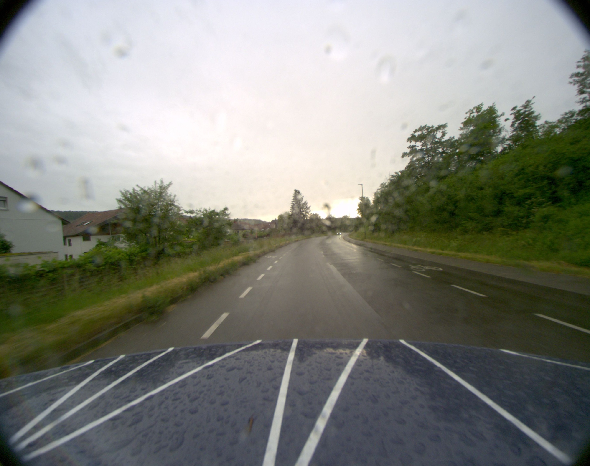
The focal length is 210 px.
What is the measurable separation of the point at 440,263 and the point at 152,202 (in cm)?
1581

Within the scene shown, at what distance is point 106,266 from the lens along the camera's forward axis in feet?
33.9

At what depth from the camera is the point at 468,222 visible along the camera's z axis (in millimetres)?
12809

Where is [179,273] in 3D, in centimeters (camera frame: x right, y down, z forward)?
(-411, 135, 731)

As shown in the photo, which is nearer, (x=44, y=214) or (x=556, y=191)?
(x=556, y=191)

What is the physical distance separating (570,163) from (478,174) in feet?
19.9

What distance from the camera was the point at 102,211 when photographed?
145 ft

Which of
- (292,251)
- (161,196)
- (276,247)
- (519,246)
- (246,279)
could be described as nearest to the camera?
(246,279)

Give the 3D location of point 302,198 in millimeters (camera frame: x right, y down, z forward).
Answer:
(2206, -12894, 72648)

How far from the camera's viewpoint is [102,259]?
1000 centimetres

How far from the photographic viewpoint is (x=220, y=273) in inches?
303

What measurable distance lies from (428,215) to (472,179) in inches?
140

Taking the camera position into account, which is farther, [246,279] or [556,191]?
[556,191]

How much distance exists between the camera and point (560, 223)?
27.5 feet

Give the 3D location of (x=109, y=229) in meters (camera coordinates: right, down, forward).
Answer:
(-36.02, -1.16, 39.92)

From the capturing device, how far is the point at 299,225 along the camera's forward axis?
67.1 metres

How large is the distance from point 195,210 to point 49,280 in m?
8.76

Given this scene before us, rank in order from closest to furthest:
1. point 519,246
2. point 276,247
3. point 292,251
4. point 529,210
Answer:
point 519,246, point 529,210, point 292,251, point 276,247

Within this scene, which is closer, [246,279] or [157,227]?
[246,279]

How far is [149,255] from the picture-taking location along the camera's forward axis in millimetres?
13763

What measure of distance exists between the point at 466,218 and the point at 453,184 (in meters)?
4.55

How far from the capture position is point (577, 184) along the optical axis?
890 centimetres

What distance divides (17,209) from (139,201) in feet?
48.0
